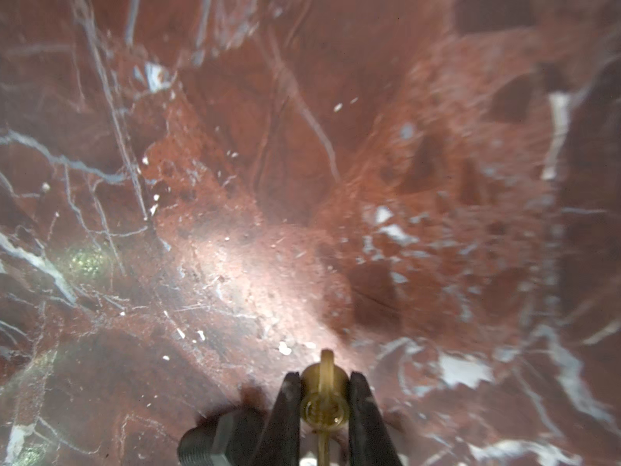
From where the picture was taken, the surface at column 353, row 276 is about 11.5 centimetres away.
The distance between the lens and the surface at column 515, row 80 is 9.1 centimetres.
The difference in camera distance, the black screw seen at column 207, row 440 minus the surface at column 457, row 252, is 2.2 centimetres.
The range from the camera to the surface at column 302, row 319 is 12.3 centimetres.
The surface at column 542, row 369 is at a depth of 10.5 centimetres.
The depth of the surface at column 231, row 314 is 12.9 centimetres.
